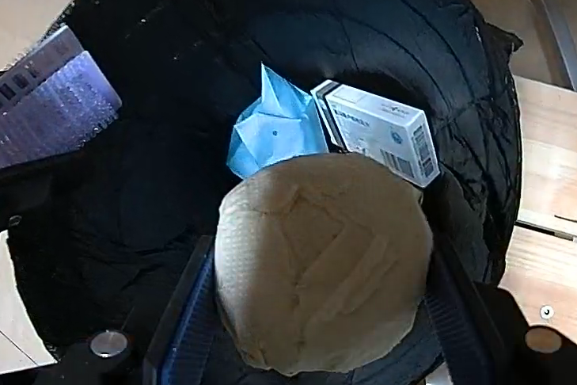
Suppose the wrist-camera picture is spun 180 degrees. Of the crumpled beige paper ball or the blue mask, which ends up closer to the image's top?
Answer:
the crumpled beige paper ball
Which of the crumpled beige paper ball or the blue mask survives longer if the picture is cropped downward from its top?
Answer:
the crumpled beige paper ball
